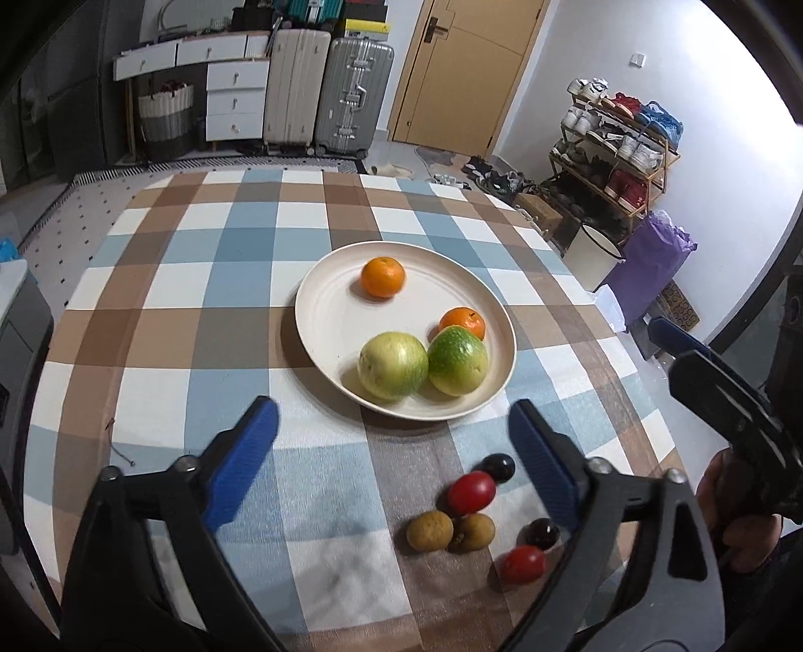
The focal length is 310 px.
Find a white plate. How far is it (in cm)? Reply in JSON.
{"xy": [339, 318], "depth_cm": 26.8}
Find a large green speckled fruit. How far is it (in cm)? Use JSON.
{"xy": [458, 356], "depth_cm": 21.4}
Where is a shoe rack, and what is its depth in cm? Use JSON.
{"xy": [615, 116], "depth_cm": 103.8}
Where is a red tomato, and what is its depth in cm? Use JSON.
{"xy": [472, 492], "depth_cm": 17.0}
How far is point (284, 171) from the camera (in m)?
0.447
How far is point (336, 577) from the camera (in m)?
0.134
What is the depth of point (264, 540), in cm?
13.9
